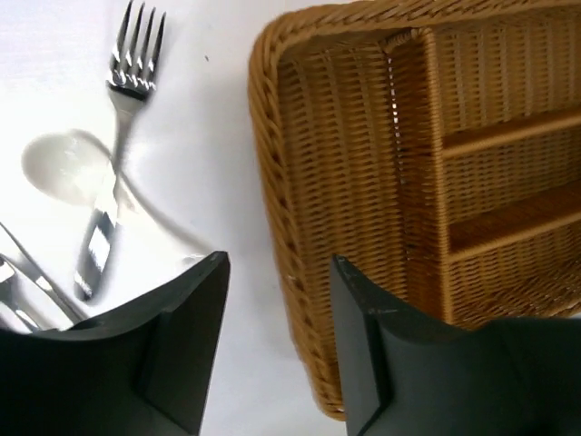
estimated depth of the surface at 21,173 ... 0.219 meters
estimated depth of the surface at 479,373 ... 0.037 meters
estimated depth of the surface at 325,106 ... 0.269 meters
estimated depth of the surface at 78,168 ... 0.229 meters
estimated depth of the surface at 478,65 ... 0.311 meters
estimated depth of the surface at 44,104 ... 0.216 meters
